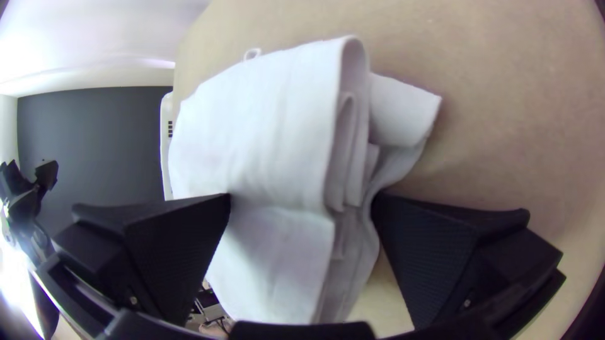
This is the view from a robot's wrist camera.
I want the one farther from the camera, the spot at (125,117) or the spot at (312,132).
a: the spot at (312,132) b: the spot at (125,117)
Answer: b
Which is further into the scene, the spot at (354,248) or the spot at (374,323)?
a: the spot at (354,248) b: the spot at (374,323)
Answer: b
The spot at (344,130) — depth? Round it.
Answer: 7 cm
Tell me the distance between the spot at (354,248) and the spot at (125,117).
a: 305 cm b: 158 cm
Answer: b
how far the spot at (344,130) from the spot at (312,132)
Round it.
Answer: 1 cm
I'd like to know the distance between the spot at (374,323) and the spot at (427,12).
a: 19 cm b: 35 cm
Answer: a
